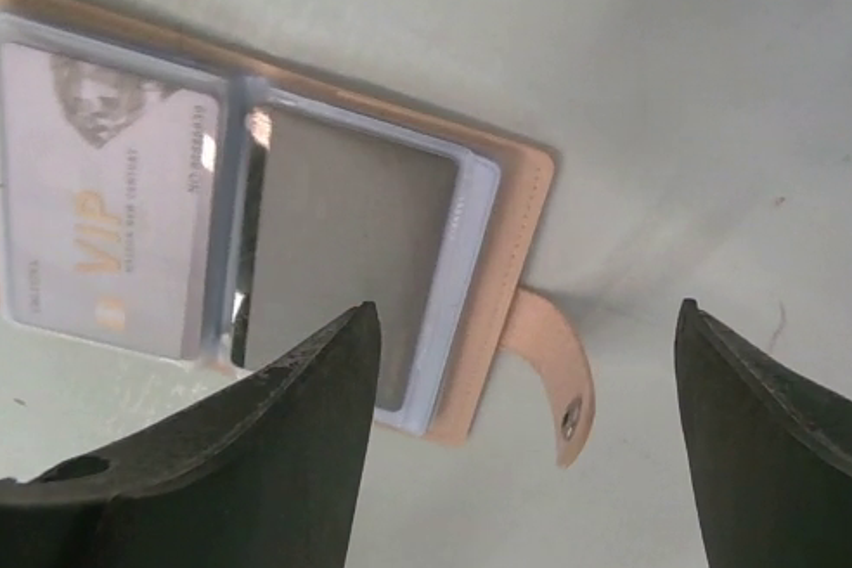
<question>Would moving the gripper 6.4 cm in its pointing direction leave it still before the card holder at column 508, row 319?</question>
<answer>No.</answer>
